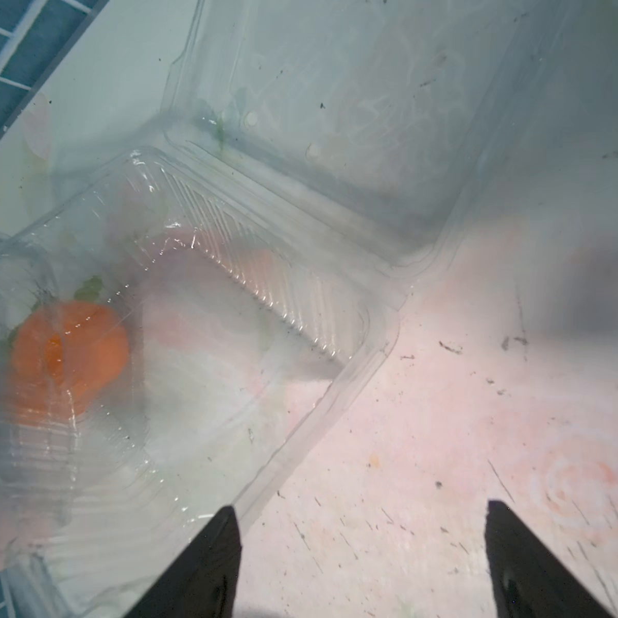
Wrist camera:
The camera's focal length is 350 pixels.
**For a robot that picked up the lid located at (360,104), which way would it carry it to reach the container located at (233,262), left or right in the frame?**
left

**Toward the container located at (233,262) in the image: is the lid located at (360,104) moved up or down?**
down

